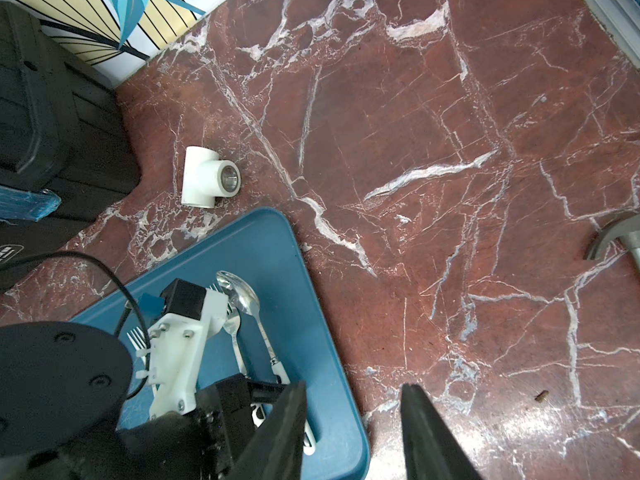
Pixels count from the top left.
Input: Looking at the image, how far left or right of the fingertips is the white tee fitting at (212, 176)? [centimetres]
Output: 15.1 centimetres left
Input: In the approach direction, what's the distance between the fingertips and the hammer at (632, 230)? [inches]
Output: about 5.1 inches
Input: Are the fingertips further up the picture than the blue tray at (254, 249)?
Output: no
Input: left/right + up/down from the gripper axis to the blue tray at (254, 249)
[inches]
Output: 4.4 inches left, 2.4 inches down
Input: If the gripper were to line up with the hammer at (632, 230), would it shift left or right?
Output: right
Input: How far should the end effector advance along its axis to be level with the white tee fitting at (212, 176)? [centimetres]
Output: about 23.1 centimetres
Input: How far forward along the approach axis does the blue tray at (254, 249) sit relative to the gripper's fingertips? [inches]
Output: about 8.3 inches
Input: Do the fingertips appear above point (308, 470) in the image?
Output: yes
